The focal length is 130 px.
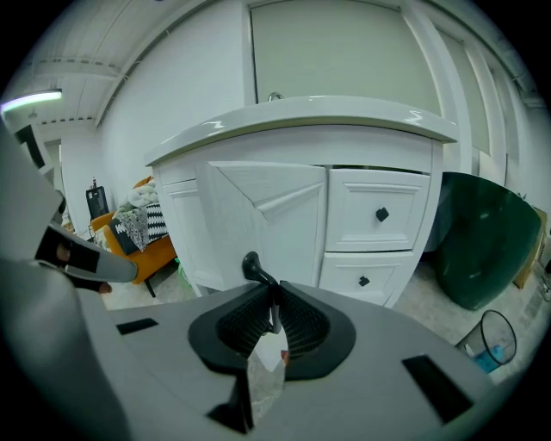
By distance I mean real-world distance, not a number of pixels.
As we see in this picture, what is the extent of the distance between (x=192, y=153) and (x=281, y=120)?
288mm

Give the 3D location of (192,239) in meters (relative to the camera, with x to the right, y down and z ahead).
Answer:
(-0.328, 0.080, 0.466)

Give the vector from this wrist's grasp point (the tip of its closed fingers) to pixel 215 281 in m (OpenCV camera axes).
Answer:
(-0.256, 0.226, 0.413)

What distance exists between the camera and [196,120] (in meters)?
0.737

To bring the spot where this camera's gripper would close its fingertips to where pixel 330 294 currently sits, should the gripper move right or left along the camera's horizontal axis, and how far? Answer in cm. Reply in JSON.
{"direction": "right", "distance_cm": 4.7}

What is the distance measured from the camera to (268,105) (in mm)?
220

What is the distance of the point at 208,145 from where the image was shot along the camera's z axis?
317 millimetres

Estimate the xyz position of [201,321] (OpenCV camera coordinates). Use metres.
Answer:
(-0.034, 0.048, 0.047)

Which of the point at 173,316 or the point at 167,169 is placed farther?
the point at 167,169

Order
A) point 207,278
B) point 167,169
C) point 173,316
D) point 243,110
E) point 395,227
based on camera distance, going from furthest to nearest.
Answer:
point 207,278
point 167,169
point 395,227
point 243,110
point 173,316

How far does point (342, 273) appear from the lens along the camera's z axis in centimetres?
35.4

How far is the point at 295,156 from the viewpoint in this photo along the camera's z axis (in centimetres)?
28.1

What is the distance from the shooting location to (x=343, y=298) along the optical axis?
2.84 inches

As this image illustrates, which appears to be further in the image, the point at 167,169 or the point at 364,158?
the point at 167,169

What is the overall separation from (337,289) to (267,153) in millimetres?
470

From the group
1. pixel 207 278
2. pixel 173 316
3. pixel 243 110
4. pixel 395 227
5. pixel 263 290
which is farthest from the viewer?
pixel 207 278

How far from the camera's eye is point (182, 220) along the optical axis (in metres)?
0.446

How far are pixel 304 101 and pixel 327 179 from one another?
0.580ft

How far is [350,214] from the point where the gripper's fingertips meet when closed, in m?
0.282

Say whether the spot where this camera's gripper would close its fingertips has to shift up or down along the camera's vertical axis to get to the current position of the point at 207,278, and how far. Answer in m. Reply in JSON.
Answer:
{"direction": "down", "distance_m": 0.223}

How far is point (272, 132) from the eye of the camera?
0.891 feet

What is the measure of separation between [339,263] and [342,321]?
0.342 m

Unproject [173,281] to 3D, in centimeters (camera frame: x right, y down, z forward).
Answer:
(-75.6, 46.6, 77.2)

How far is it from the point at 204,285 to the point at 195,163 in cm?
55.6

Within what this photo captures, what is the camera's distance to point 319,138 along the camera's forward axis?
254mm

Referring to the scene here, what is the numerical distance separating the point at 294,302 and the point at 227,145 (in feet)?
1.200

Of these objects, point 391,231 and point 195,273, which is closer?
point 391,231
